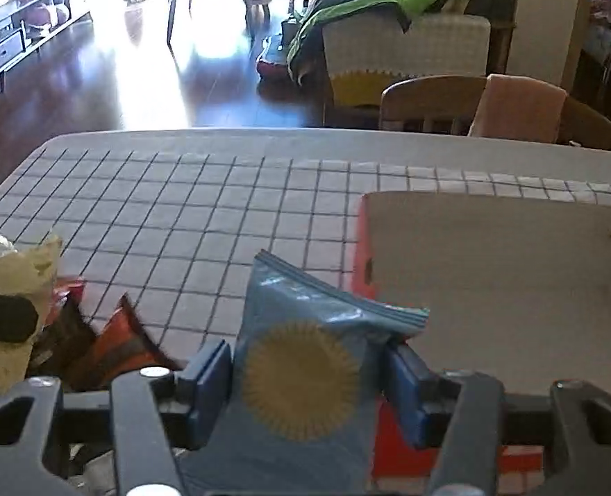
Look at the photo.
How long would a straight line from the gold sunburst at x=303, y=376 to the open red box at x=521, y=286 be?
40.6 cm
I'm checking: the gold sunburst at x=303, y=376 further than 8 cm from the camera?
Yes
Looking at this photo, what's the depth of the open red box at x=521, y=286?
47.8 cm
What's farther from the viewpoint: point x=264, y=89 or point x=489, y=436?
Point x=264, y=89
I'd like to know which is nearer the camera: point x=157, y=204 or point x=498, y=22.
Point x=157, y=204
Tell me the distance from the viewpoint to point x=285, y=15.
372.7 cm
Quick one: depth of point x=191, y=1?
350.9 cm
